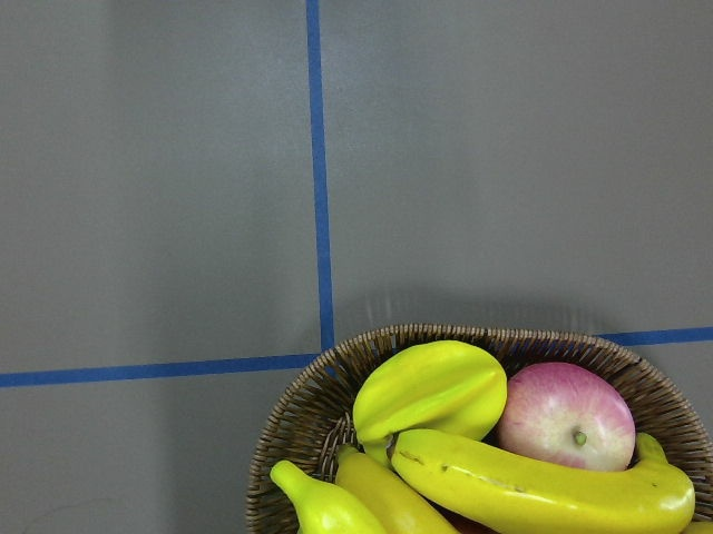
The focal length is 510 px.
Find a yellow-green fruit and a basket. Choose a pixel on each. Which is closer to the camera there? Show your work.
Yellow-green fruit: pixel (429, 389), depth ≈ 31.3 cm
Basket: pixel (299, 414), depth ≈ 34.9 cm
Compare the depths: 31.3 < 34.9
Closer: yellow-green fruit
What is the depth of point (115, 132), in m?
0.400
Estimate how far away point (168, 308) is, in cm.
38.6
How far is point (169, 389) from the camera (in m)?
0.380
